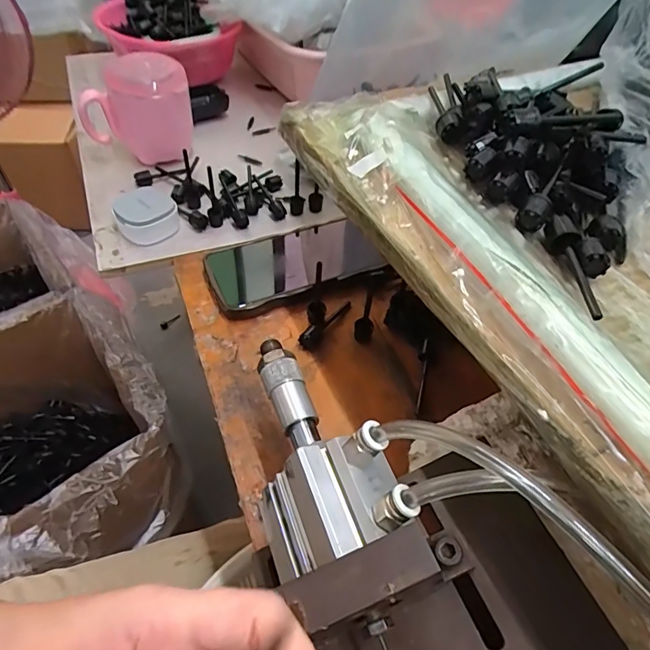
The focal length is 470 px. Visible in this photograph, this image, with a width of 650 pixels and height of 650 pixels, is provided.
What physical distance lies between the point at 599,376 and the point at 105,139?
0.529 meters

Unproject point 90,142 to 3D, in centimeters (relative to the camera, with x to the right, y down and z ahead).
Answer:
(-26.4, -20.5, 52.5)

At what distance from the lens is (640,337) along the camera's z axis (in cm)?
21.1

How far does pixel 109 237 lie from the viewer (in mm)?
454

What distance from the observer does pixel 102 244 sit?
44.2 cm

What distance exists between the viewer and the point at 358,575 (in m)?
0.180

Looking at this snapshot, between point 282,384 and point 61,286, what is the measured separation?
25.49 inches

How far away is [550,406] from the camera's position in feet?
0.599

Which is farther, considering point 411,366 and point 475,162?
point 411,366

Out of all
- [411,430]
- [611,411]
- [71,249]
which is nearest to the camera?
[611,411]

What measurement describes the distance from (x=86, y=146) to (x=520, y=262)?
1.663 ft

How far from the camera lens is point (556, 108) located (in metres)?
0.277

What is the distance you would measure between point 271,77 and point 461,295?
1.957 feet

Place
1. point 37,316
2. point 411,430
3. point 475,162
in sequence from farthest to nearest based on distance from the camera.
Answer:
1. point 37,316
2. point 475,162
3. point 411,430

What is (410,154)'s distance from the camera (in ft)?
0.884

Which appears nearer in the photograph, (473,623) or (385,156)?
(473,623)

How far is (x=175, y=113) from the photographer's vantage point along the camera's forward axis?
0.517 m

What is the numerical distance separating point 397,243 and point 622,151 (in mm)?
146

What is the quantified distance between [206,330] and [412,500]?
239mm

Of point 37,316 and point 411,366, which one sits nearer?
point 411,366

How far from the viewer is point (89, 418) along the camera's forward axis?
87.4 centimetres

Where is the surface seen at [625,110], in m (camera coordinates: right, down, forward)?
(0.192, -0.137, 0.298)

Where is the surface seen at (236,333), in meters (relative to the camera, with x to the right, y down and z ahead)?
(-0.072, 0.007, 0.379)
